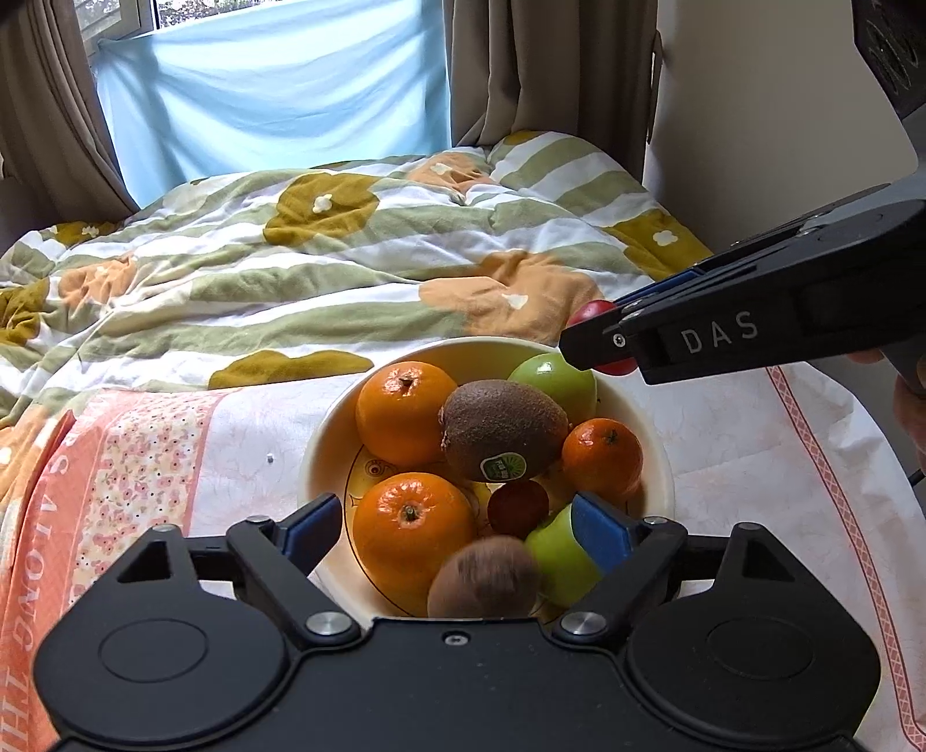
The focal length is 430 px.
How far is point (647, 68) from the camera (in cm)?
88.7
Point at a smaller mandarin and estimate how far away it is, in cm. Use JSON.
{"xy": [602, 460], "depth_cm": 18.4}
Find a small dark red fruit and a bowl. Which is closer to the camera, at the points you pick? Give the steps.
Small dark red fruit: pixel (518, 508), depth ≈ 20.5 cm
Bowl: pixel (324, 439), depth ≈ 23.5 cm
Comparison: 20.5 < 23.5
Closer to the camera: small dark red fruit
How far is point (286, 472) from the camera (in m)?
0.26
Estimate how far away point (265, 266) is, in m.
0.70
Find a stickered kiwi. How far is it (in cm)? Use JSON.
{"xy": [503, 430], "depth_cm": 19.4}
